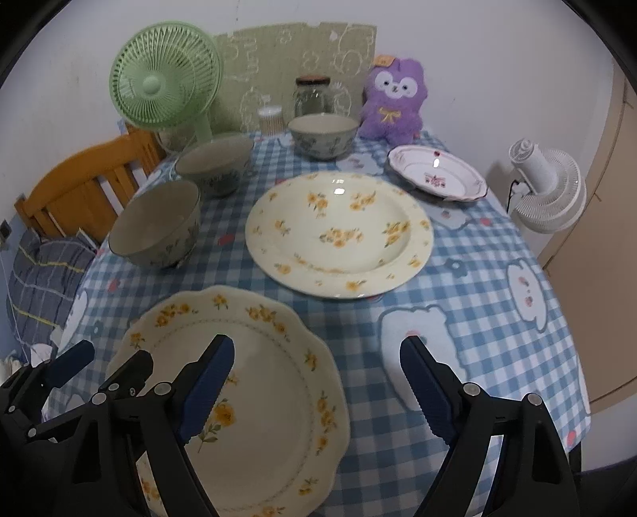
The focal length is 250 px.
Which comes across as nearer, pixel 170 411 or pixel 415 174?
pixel 170 411

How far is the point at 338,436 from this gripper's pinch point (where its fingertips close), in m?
0.071

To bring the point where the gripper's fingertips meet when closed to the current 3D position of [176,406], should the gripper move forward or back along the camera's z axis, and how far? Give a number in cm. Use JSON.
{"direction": "back", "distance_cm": 6.7}

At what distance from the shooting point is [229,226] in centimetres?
30.9

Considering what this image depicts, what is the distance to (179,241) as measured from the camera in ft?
0.723

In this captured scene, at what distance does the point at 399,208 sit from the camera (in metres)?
0.278

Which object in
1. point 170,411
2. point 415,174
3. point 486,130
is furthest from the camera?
point 486,130

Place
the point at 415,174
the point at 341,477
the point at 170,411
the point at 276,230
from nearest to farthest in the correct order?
the point at 170,411, the point at 341,477, the point at 276,230, the point at 415,174

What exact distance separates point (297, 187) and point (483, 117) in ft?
2.064

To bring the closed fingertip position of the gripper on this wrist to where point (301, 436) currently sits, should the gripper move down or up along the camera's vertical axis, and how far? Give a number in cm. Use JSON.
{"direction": "down", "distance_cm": 8.2}

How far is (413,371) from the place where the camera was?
0.095 metres

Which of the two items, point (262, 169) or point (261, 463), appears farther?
point (262, 169)

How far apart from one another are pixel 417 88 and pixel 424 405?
55.3 cm

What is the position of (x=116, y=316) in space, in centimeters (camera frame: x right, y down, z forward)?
(-24.7, 5.4, 22.5)

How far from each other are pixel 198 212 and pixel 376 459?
0.942 feet

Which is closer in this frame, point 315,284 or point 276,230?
point 315,284

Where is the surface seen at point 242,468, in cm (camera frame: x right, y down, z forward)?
(-5.6, 14.9, 13.6)

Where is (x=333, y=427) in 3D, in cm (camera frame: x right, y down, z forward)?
(1.1, 10.2, 13.9)

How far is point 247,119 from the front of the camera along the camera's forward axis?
49.9 centimetres

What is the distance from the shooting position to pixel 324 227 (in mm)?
291

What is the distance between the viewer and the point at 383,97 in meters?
0.395

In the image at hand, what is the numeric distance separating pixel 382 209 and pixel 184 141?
1.823ft

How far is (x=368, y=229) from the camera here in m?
0.286

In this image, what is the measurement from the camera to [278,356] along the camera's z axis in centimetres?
18.9

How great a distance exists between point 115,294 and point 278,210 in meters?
0.249

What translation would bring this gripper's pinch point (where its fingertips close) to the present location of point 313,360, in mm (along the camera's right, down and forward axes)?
(-4, 28, 42)

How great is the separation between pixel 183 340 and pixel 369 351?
0.169 meters
